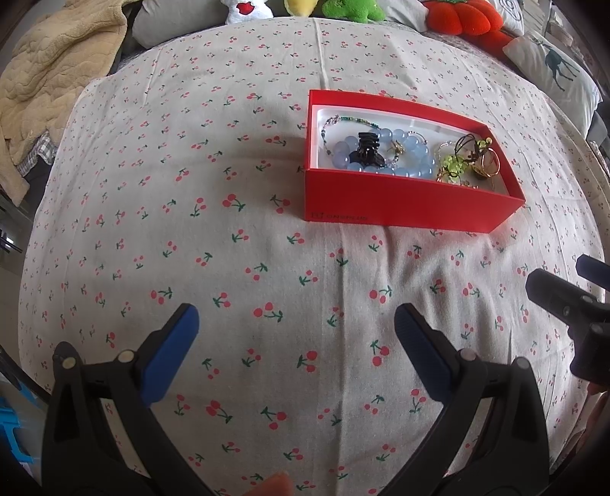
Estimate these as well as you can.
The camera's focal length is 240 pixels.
Point to the red box, then give the depth in m.

(403, 203), 0.142 m

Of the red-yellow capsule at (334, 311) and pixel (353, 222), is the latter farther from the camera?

no red-yellow capsule in this image

I want to know how far pixel (339, 388) is from the camera. (in m) Number only.

0.120

Pick the farther one: pixel (485, 224) or pixel (390, 82).

pixel (390, 82)

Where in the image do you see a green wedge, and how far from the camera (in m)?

green wedge not found

